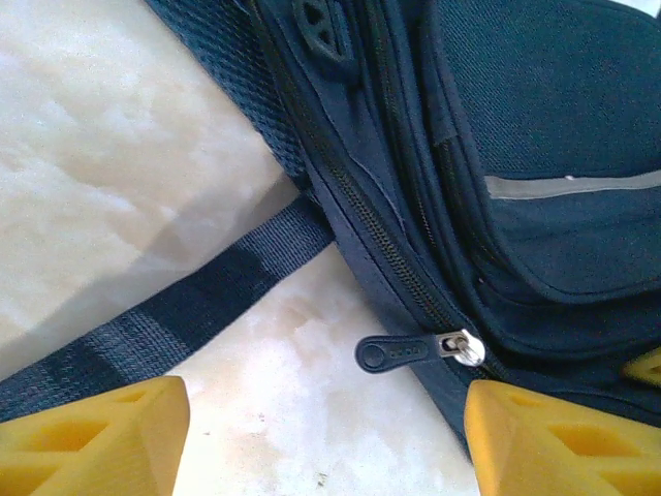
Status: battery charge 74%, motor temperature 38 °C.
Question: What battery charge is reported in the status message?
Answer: 74%

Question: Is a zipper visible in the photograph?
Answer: Yes, a zipper is visible.

Question: How far off is the dark strap at (155, 319) from whoever took this picture in mm? Leave out the unit.
Answer: 140

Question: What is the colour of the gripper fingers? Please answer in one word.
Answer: Yellow

Question: Kindly provide the distance between the dark strap at (155, 319) and the surface at (146, 154). I need it in mm. Leave out the unit.
Answer: 60

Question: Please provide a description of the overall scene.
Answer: A dark blue fabric bag lies on a pale, marbled surface, with a strap extending towards the lower left. A metal slider with a dark pull tab is visible near the lower edge of the bag. Two yellow gripper fingers appear at the bottom corners of the view.

